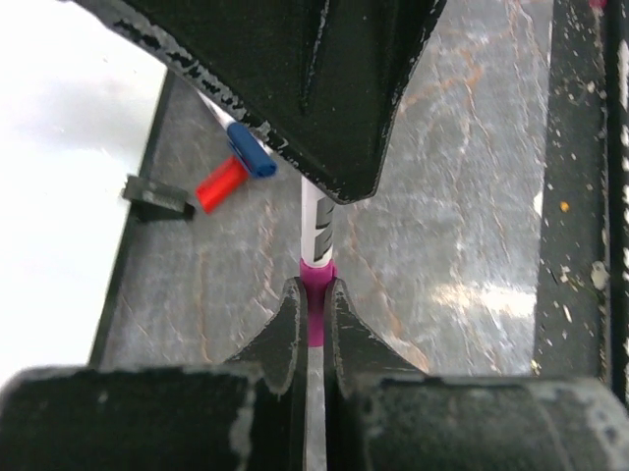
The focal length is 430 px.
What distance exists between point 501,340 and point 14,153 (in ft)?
0.807

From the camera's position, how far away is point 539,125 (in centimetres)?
22.6

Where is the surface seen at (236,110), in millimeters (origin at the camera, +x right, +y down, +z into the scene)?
(-14, -23, 77)

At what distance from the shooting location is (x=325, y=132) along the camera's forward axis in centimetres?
9.5

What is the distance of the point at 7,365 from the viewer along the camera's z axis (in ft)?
0.615

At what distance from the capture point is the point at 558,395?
0.034 metres

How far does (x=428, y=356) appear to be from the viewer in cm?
19.7

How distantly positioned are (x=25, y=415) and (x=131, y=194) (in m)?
0.200

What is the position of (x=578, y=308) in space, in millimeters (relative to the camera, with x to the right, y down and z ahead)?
(131, 36, 207)

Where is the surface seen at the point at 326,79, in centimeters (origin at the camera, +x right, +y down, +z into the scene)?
(0.2, -3.2, 8.6)

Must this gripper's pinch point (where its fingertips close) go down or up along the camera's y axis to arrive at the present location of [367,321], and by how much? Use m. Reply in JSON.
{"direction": "down", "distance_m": 0.023}

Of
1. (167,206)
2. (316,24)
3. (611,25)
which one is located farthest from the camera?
(611,25)

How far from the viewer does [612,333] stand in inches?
7.61

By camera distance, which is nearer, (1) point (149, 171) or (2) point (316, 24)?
(2) point (316, 24)

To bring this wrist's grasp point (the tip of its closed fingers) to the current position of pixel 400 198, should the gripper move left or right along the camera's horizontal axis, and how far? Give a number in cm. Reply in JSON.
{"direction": "right", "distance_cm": 4.4}

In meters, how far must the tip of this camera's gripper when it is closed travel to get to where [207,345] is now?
0.098

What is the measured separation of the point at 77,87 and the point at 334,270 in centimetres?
18.0

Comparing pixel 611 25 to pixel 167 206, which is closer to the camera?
pixel 167 206

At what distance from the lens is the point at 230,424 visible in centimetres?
4.0

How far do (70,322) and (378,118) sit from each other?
181 mm

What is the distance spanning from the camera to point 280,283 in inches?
8.82

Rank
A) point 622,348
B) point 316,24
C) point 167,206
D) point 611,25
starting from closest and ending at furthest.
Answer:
point 316,24
point 622,348
point 167,206
point 611,25

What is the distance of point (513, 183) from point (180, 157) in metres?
0.193

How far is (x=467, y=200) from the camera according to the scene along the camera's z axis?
0.220 m

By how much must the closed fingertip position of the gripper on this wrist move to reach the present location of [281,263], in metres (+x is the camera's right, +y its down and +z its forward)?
(-0.019, -0.004, 0.078)

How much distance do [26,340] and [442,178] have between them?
8.51 inches

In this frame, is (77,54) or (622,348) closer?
(622,348)
